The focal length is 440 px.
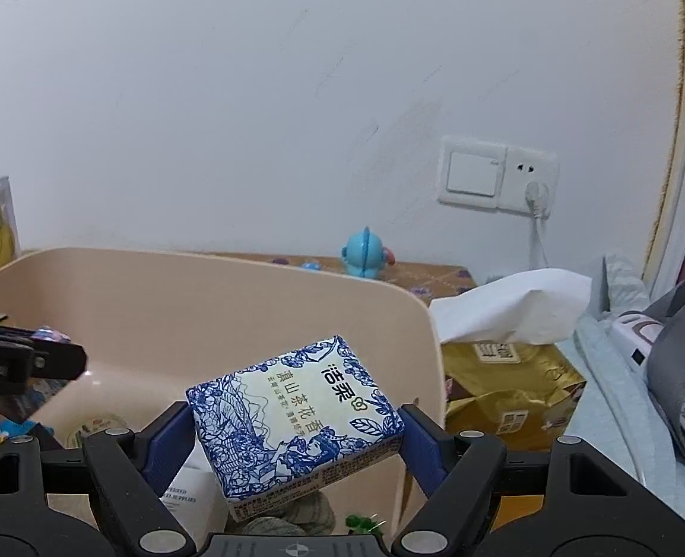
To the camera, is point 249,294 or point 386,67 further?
point 386,67

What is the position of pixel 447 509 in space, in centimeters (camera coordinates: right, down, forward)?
(1.9, 3.8, 6.6)

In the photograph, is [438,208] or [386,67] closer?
[386,67]

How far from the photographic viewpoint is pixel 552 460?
0.079 meters

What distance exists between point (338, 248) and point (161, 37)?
0.372 meters

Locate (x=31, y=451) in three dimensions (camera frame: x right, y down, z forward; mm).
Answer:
(-63, 35, 69)

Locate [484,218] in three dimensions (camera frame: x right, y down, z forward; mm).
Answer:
(199, -85, 596)

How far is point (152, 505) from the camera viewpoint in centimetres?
6.2

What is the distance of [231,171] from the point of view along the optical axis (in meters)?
0.556

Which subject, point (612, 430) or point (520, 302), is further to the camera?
point (612, 430)

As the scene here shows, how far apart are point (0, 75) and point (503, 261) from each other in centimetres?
80.0

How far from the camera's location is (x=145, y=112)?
512 millimetres

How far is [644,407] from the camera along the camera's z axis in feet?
1.072

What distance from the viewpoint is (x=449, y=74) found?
511mm

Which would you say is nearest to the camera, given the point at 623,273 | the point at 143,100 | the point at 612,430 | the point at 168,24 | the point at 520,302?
the point at 520,302

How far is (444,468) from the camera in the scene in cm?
9.7

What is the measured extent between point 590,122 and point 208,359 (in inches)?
22.90

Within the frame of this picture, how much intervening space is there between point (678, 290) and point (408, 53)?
45.6 centimetres

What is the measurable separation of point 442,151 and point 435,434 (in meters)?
0.502

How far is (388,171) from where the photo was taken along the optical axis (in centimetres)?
56.5

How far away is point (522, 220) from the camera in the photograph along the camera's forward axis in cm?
59.8

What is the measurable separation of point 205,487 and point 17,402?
0.348ft

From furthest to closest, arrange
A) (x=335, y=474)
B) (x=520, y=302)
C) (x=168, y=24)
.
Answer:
(x=168, y=24), (x=520, y=302), (x=335, y=474)
